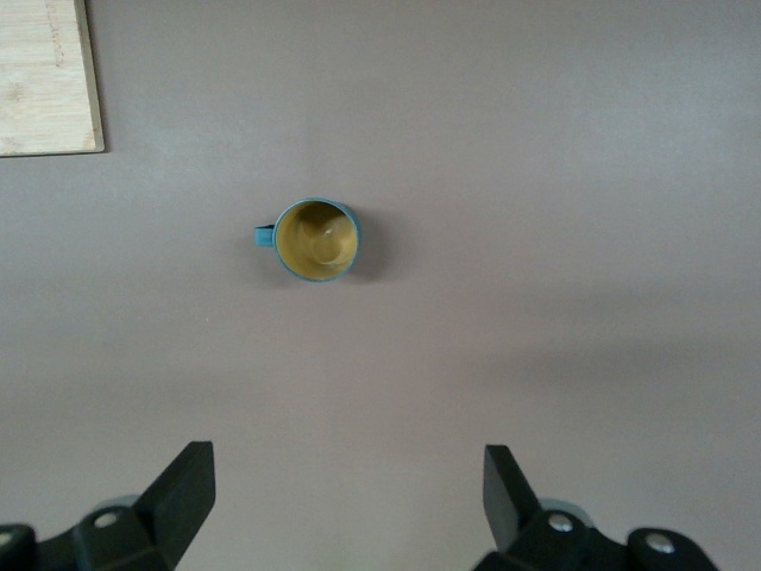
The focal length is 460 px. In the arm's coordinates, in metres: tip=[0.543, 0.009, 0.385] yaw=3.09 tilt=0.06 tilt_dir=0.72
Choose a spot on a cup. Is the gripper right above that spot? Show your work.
Cup: pixel (315, 240)
Going straight down, the gripper lands at: (385, 285)
Offset right in the image ≈ -0.082 m
Offset up in the image ≈ 0.054 m
Image right, in the arm's axes = (cos(yaw), sin(yaw)) = (cos(3.09), sin(3.09)) = (-0.999, 0.052)
Image up, in the arm's axes = (-sin(yaw), cos(yaw)) = (-0.052, -0.999)
Move = offset right × image right + offset up × image up = -0.082 × (-0.999, 0.052) + 0.054 × (-0.052, -0.999) = (0.079, -0.058) m
Target = tip + move = (0.543, 0.009) + (0.079, -0.058) = (0.622, -0.049) m
Distance to move = √(0.079² + (-0.058)²) = 0.098 m
Lined up (within 0.02 m)? 0.098 ≥ 0.02, so no
